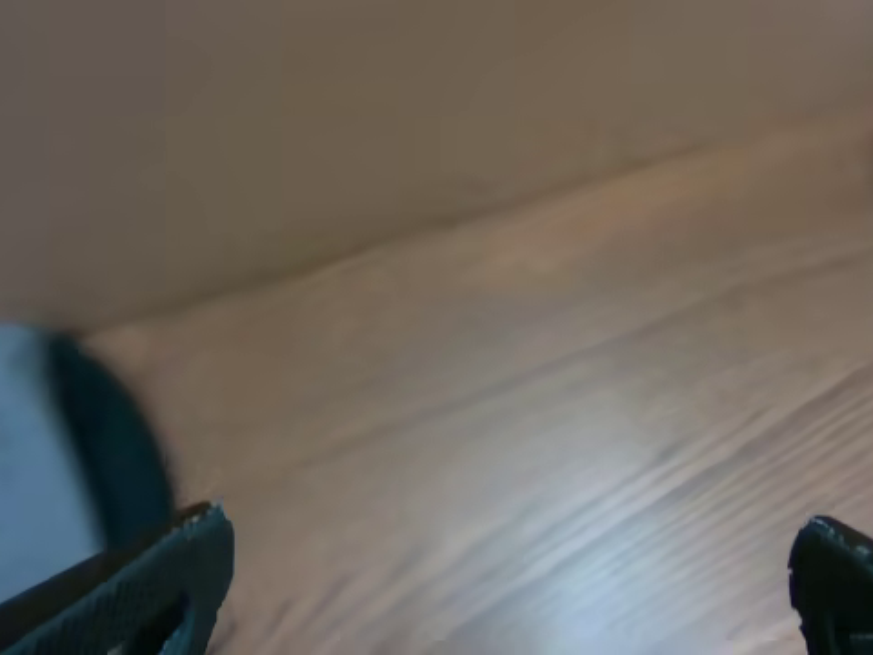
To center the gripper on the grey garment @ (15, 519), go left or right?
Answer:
left
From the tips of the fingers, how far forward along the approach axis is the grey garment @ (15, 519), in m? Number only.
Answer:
0.195
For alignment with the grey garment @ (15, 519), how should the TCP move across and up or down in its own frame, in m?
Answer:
left: 0.303, down: 0.185
